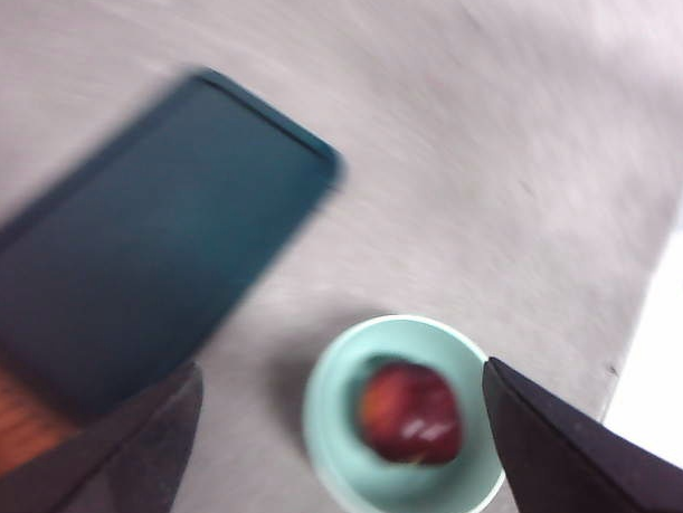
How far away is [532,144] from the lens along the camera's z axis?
462 millimetres

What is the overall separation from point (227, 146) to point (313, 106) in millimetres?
86

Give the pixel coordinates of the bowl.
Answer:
[318,418]

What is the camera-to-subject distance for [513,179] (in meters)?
0.44

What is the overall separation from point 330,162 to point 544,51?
273 mm

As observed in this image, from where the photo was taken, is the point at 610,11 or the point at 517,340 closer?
the point at 517,340

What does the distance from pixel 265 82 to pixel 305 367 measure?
0.25 metres

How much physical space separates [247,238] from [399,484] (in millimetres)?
197

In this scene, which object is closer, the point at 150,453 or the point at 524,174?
the point at 150,453

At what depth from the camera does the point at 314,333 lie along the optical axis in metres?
0.36

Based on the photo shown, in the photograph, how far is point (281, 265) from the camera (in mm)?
375

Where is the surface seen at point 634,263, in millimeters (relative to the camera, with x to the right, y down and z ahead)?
(244, 6, 424)

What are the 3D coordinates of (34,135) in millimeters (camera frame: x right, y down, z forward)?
(-233, -92, 388)

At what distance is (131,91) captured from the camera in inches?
16.49

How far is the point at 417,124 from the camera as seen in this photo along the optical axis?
45.2 centimetres

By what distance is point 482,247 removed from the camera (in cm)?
40.9

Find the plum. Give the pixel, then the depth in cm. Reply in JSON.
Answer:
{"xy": [414, 411], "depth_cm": 29.8}

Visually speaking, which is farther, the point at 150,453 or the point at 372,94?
the point at 372,94

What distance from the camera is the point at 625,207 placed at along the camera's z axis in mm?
448
